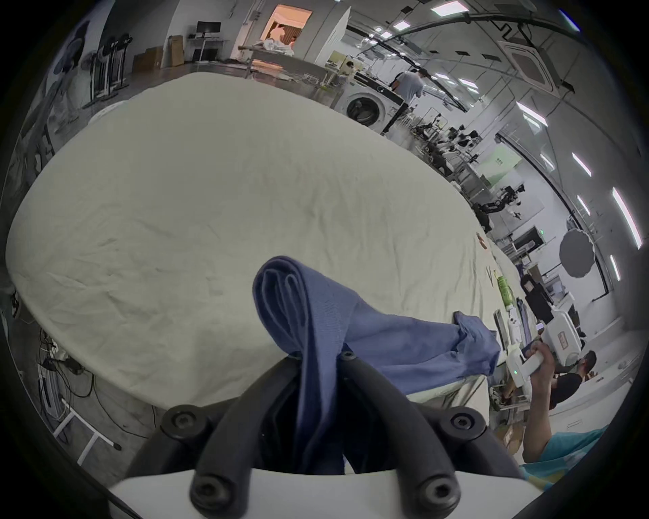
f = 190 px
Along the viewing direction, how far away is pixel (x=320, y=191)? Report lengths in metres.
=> About 0.378 metres from the camera.
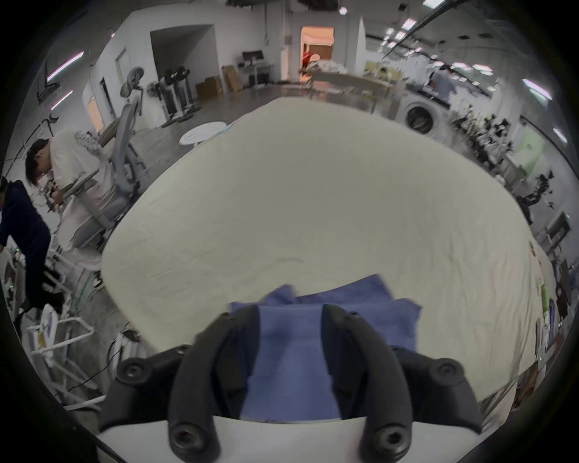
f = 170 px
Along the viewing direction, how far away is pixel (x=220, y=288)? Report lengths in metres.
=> About 0.224 metres from the camera.
